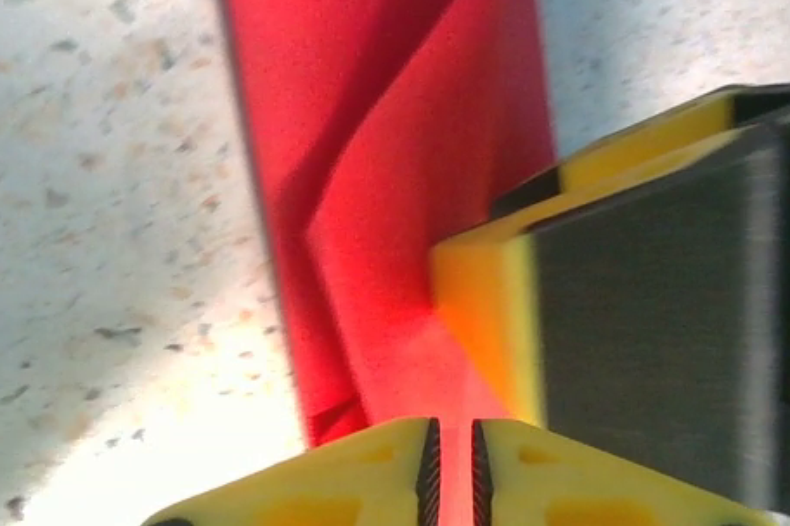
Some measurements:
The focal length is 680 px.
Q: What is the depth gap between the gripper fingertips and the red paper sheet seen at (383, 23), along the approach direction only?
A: 7.0 cm.
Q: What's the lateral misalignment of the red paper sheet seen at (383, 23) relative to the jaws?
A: 1.5 cm to the left.
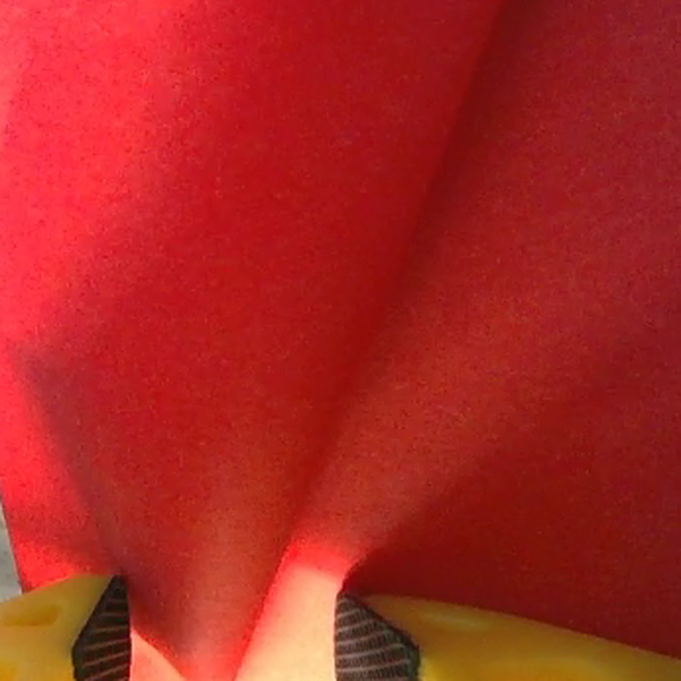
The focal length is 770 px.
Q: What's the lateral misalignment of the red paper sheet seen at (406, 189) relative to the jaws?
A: 1.3 cm to the right.
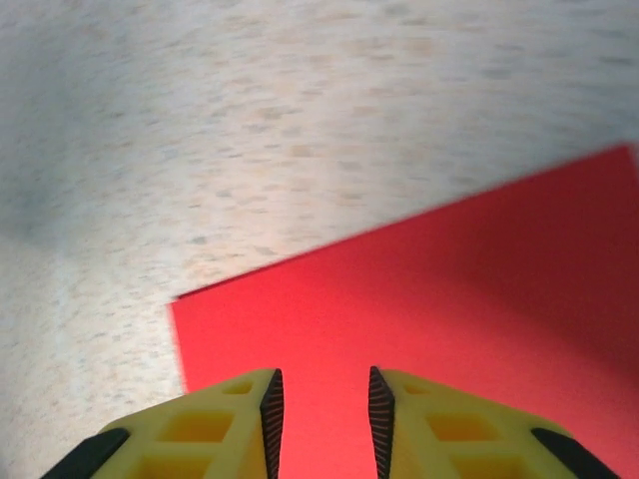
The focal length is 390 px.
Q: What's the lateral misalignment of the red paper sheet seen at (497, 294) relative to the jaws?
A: 5.1 cm to the right.
